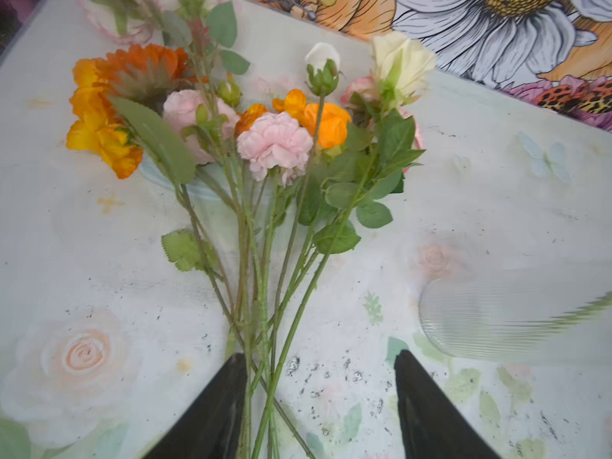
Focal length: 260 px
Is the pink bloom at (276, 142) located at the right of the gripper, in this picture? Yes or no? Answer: No.
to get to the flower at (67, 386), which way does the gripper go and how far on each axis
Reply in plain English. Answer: 213 mm left, 127 mm down and 77 mm forward to reach the flower at (67, 386).
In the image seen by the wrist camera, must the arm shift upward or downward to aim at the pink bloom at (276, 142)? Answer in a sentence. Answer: I'd say up.
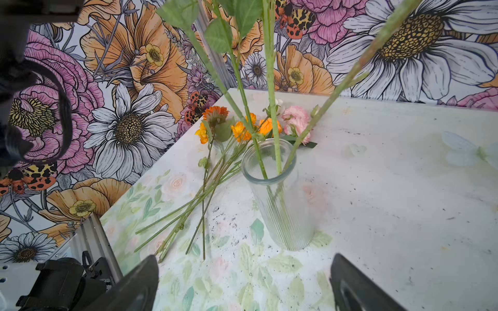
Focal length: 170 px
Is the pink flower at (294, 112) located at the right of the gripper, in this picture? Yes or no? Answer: Yes.
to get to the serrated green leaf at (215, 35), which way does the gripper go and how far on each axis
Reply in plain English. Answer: 33 mm left, 125 mm up and 201 mm forward to reach the serrated green leaf at (215, 35).
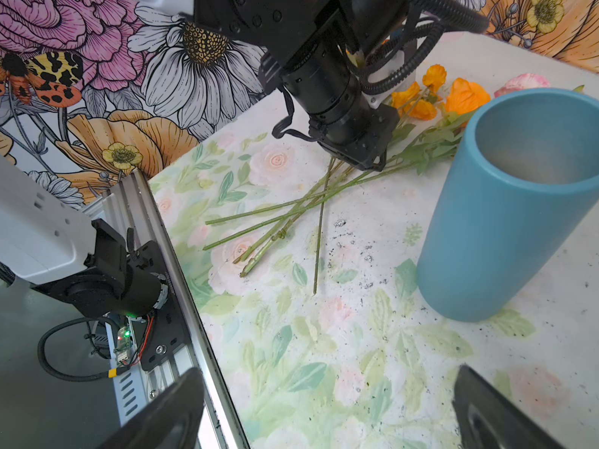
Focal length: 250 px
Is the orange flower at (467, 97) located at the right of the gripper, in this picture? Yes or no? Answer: Yes.
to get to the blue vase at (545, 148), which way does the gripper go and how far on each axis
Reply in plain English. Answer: 138 mm right, 62 mm up and 102 mm forward to reach the blue vase at (545, 148).
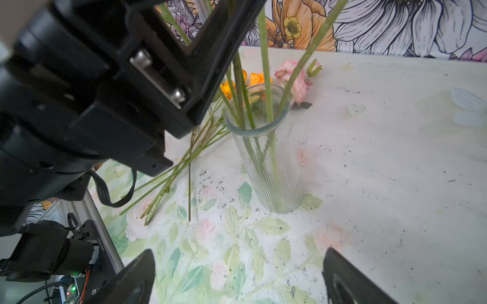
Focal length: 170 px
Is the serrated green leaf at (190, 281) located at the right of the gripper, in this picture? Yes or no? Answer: No.
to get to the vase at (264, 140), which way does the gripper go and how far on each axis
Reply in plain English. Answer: 27 mm right, 29 mm up and 94 mm forward to reach the vase at (264, 140).
